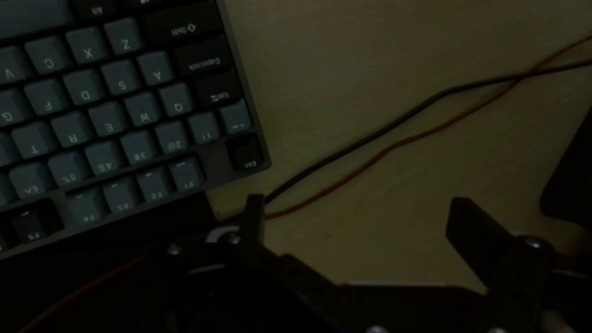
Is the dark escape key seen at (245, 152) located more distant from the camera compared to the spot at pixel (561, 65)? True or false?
false
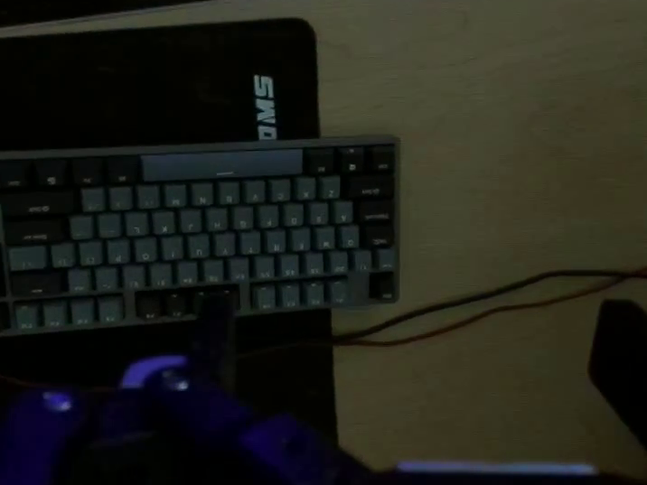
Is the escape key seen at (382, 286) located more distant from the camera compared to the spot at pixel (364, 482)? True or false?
true
